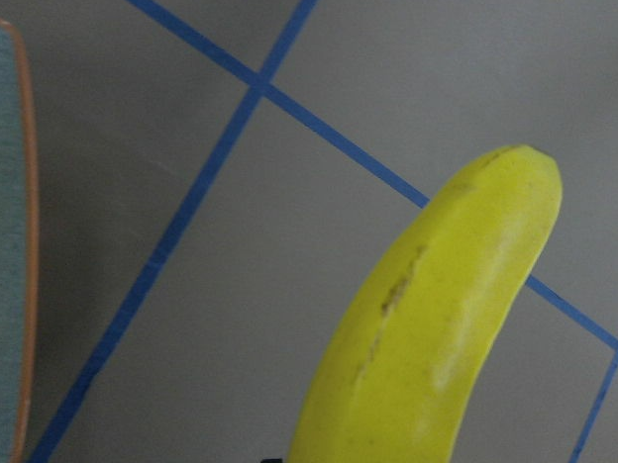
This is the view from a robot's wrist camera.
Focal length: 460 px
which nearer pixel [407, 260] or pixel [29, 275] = pixel [407, 260]
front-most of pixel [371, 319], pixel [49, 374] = pixel [371, 319]
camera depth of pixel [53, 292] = 0.272 metres
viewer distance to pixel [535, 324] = 0.397 metres
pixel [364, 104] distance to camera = 0.336 metres
